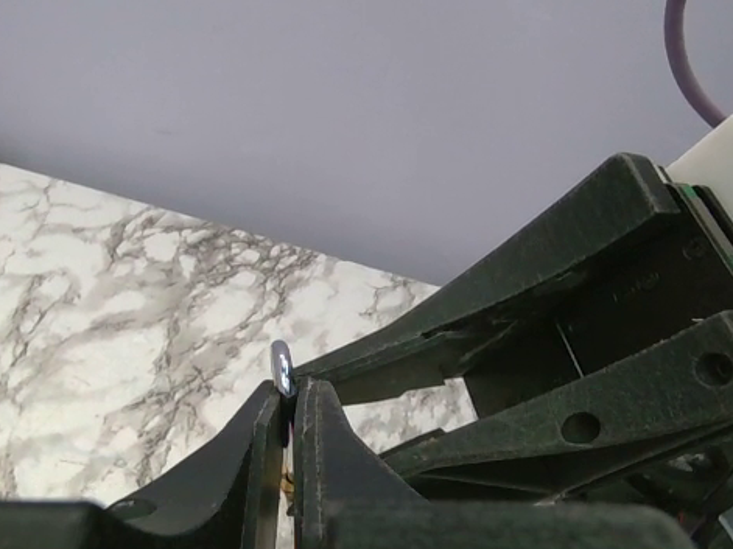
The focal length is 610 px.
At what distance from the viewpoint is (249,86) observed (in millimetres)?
674

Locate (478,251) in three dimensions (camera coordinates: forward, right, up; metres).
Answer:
(0.736, 0.131, 0.026)

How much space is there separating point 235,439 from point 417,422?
1.501 feet

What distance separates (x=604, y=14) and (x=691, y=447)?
52.5cm

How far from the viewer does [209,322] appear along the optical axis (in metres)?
0.584

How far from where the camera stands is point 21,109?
2.426 feet

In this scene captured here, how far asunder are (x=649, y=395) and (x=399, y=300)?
0.532m

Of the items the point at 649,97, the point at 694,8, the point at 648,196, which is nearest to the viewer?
the point at 648,196

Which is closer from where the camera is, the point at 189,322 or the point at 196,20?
the point at 189,322

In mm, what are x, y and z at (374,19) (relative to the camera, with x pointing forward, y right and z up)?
(616, 6, 249)

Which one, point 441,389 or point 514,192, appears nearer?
point 441,389

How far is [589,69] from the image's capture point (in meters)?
0.608

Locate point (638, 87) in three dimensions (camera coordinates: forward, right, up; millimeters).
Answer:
(609, 257, 176)

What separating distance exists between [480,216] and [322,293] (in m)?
0.201

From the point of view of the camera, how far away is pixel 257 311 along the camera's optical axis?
24.10 inches

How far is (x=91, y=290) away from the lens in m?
0.584

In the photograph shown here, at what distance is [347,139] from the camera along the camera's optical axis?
686 mm

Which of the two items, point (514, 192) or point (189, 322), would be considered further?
point (514, 192)

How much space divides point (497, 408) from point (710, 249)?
86mm

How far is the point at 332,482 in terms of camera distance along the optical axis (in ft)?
0.270

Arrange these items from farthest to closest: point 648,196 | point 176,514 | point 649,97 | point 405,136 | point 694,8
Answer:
point 405,136 → point 649,97 → point 694,8 → point 648,196 → point 176,514

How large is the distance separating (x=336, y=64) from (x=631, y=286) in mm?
533

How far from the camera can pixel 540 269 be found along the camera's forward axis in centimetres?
17.0
